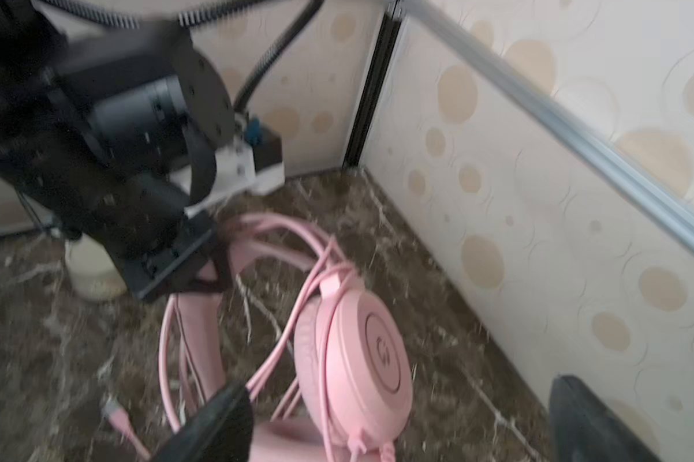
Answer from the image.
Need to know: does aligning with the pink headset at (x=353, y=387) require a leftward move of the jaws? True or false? True
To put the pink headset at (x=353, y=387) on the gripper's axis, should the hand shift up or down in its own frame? Go down.
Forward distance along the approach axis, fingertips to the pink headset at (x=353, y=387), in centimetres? It's 9.6 centimetres.
